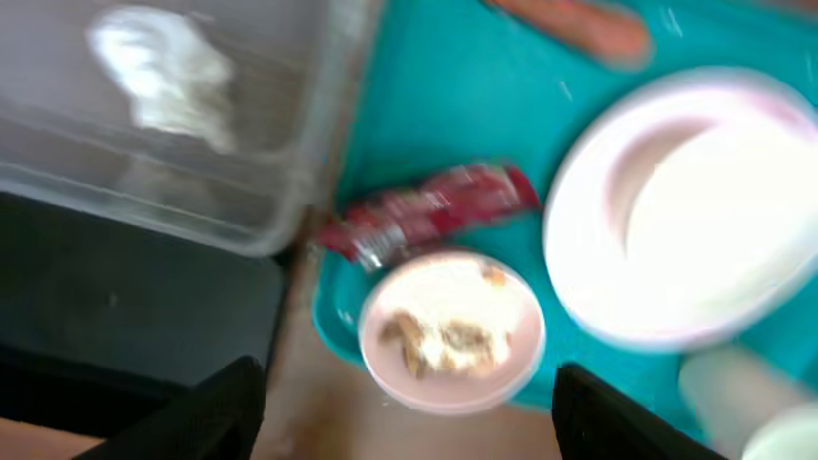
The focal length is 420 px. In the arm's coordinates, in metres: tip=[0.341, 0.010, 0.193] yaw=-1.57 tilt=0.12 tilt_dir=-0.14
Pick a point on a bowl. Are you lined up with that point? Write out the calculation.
Bowl: pixel (450, 334)
Going straight down, the gripper lands at: (404, 196)
Error right in the picture ≈ 0.033 m
Error up in the picture ≈ -0.103 m
Picture right, in the arm's axes = (cos(yaw), sin(yaw)) = (cos(-1.57), sin(-1.57)) = (0.001, -1.000)
Picture up, in the arm's axes = (-sin(yaw), cos(yaw)) = (1.000, 0.001)
Move = error right · picture right + error up · picture up = 0.033 · (0.001, -1.000) + (-0.103) · (1.000, 0.001) = (-0.103, -0.033) m
Target = tip + move = (0.341, 0.010) + (-0.103, -0.033) = (0.238, -0.023) m
Length of the move = √((-0.103)² + (-0.033)²) = 0.108 m
Lined up (within 0.02 m)? 0.108 ≥ 0.02, so no
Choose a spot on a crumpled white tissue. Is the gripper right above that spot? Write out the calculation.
Crumpled white tissue: pixel (161, 70)
Going straight down, the gripper lands at: (404, 196)
Error right in the picture ≈ -0.130 m
Error up in the picture ≈ 0.070 m
Picture right, in the arm's axes = (cos(yaw), sin(yaw)) = (cos(-1.57), sin(-1.57)) = (0.001, -1.000)
Picture up, in the arm's axes = (-sin(yaw), cos(yaw)) = (1.000, 0.001)
Move = error right · picture right + error up · picture up = -0.130 · (0.001, -1.000) + 0.070 · (1.000, 0.001) = (0.070, 0.130) m
Target = tip + move = (0.341, 0.010) + (0.070, 0.130) = (0.411, 0.140) m
Length of the move = √(0.070² + 0.130²) = 0.148 m
Lined up (within 0.02 m)? 0.148 ≥ 0.02, so no
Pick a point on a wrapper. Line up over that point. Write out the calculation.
Wrapper: pixel (428, 219)
Going straight down, the gripper lands at: (404, 196)
Error right in the picture ≈ 0.015 m
Error up in the picture ≈ -0.017 m
Picture right, in the arm's axes = (cos(yaw), sin(yaw)) = (cos(-1.57), sin(-1.57)) = (0.001, -1.000)
Picture up, in the arm's axes = (-sin(yaw), cos(yaw)) = (1.000, 0.001)
Move = error right · picture right + error up · picture up = 0.015 · (0.001, -1.000) + (-0.017) · (1.000, 0.001) = (-0.017, -0.015) m
Target = tip + move = (0.341, 0.010) + (-0.017, -0.015) = (0.324, -0.005) m
Length of the move = √((-0.017)² + (-0.015)²) = 0.023 m
Lined up to begin with (within 0.02 m)? 0.023 ≥ 0.02, so no
